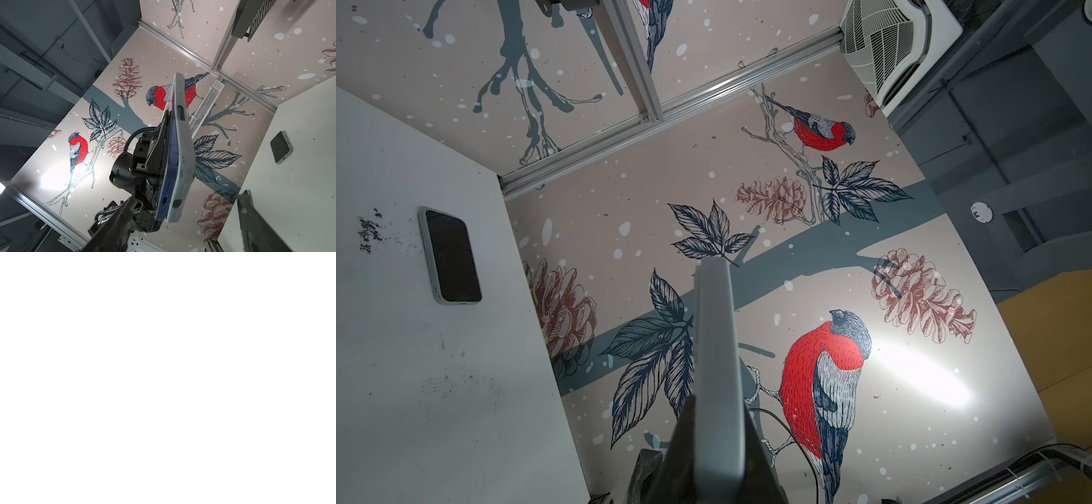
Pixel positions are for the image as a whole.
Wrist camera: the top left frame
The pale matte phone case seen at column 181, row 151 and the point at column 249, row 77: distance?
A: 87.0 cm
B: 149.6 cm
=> A
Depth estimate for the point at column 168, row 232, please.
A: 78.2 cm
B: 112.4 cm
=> A
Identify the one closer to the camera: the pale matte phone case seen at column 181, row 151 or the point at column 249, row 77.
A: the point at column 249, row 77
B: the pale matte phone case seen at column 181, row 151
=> B
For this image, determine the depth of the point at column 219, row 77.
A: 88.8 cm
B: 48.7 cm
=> A
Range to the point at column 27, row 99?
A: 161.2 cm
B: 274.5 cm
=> B
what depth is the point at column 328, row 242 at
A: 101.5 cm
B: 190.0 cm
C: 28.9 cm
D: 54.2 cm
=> C
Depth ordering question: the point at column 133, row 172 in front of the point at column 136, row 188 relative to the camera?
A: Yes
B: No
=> A
